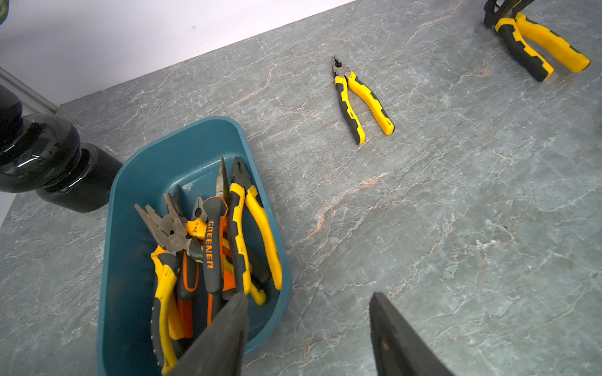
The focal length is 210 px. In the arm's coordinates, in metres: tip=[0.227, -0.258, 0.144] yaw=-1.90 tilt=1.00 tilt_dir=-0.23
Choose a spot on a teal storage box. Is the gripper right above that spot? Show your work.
Teal storage box: pixel (180, 159)
Going straight down, the gripper lands at: (323, 310)
Error right in the image ≈ -0.189 m
Error up in the image ≈ 0.172 m
Image right, in the arm's axes = (cos(yaw), sin(yaw)) = (cos(-1.90), sin(-1.90)) = (-0.323, -0.946)
Image up, in the arm's axes = (-sin(yaw), cos(yaw)) = (0.946, -0.323)
Move = error right × image right + error up × image up = -0.189 × (-0.323, -0.946) + 0.172 × (0.946, -0.323) = (0.224, 0.123) m
Goal = tip + move = (0.227, -0.258) + (0.224, 0.123) = (0.451, -0.135) m
Length of the move = √(0.224² + 0.123²) = 0.256 m
Lined up (within 0.02 m)? 0.256 ≥ 0.02, so no
